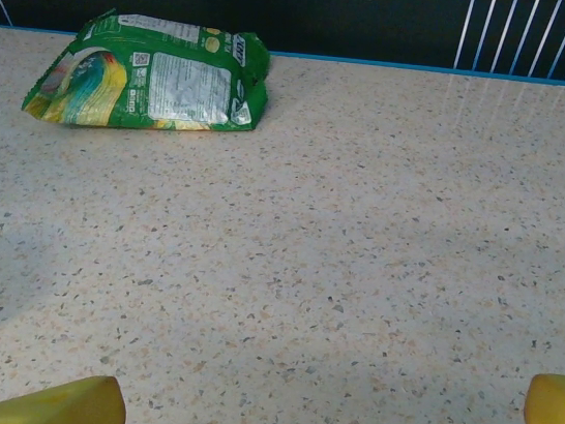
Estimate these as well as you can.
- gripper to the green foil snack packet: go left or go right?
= left
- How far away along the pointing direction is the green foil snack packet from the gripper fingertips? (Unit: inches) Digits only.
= 9.8
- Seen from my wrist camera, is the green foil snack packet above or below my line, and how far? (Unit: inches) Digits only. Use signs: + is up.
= +1.9
